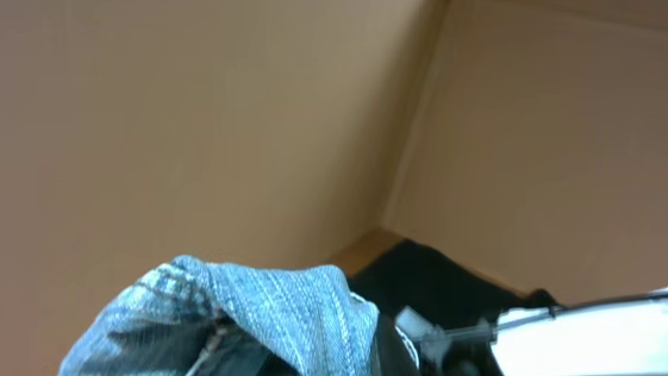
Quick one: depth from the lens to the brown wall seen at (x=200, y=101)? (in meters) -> About 0.484 meters.
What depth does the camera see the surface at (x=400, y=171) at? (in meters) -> About 1.035 meters.
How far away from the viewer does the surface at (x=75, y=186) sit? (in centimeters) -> About 41.4 centimeters.
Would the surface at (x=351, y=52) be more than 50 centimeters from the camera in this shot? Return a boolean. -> True
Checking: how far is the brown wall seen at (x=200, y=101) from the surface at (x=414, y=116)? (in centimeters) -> About 60.7 centimeters.
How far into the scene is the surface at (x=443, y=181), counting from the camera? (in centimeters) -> About 97.5 centimeters.
